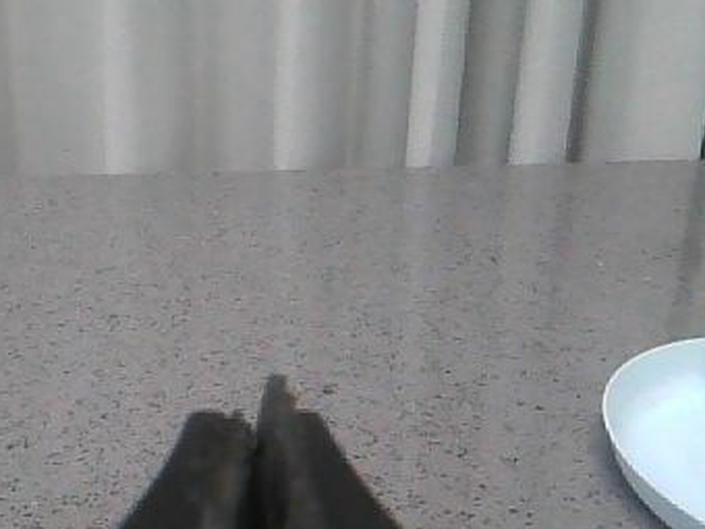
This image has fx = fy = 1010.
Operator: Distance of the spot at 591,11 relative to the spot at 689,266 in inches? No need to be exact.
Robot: Around 10in, point to point.
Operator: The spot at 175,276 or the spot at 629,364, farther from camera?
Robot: The spot at 175,276, it's more distant.
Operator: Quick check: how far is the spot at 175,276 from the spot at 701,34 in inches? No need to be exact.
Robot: Roughly 19in in a straight line.
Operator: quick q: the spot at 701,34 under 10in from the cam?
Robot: no
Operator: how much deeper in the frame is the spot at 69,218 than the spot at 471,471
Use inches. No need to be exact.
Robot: The gap is 10in.
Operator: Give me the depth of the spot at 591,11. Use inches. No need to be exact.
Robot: 32in from the camera.
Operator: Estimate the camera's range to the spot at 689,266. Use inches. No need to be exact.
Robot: Approximately 26in.
